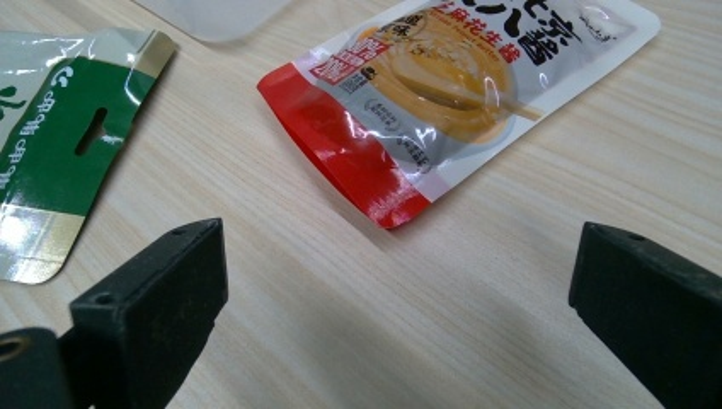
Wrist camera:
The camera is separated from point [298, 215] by 14 cm.
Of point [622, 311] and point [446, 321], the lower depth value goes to point [622, 311].
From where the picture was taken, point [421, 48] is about 15 cm away.
